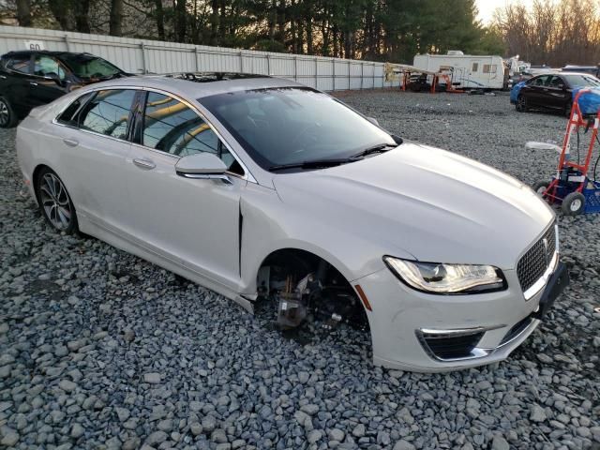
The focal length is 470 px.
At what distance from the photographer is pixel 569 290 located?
371cm

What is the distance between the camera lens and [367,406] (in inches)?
96.7

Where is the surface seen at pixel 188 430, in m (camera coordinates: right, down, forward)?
(-0.55, 1.01, 2.31)

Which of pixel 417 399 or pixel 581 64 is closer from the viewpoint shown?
pixel 417 399

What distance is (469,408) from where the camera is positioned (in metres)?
2.43

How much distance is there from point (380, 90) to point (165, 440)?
33.9 m

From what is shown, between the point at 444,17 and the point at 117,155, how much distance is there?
45.3m

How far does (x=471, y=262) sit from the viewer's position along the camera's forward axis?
2.33m

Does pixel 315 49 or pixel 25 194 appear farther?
pixel 315 49

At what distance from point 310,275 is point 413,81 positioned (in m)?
31.5

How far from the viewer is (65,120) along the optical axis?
4176mm

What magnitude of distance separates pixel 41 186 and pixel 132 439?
124 inches

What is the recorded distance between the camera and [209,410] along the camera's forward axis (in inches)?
95.7

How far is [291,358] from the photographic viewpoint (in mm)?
2826

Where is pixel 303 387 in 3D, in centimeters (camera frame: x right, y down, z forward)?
(2, 90, 260)

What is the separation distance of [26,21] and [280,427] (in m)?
20.1

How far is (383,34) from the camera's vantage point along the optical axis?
4253 cm

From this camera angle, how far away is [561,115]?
55.8 feet

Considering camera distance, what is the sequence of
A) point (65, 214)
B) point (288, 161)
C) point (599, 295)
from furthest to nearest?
point (65, 214) > point (599, 295) > point (288, 161)

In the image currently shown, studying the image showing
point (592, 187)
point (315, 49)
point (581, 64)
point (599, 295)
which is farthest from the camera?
point (581, 64)

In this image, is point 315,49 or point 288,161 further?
point 315,49

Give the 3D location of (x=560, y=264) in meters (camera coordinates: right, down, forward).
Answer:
(1.65, 0.25, 2.97)

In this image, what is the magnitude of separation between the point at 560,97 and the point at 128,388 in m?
18.0
